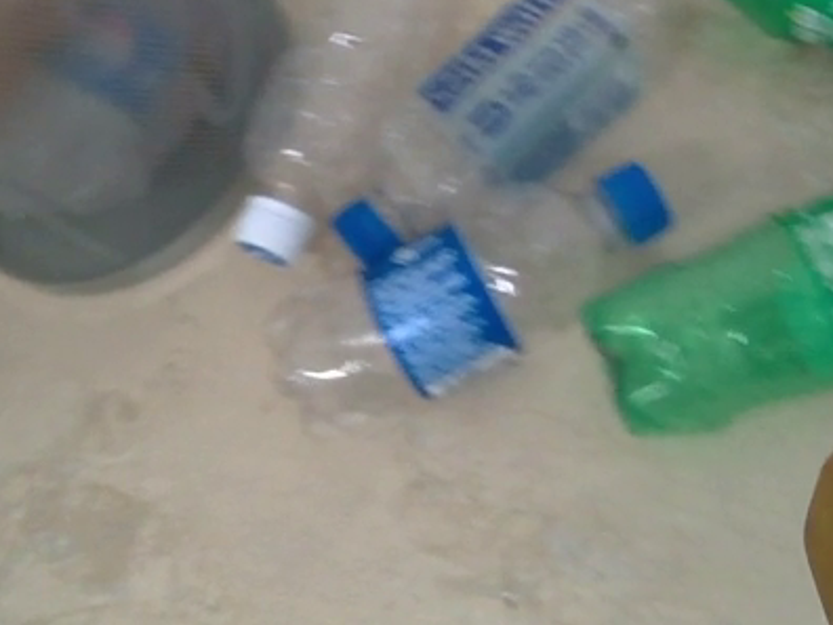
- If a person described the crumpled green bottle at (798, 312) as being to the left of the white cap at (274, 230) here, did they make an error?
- yes
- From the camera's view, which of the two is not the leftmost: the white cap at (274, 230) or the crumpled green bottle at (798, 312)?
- the crumpled green bottle
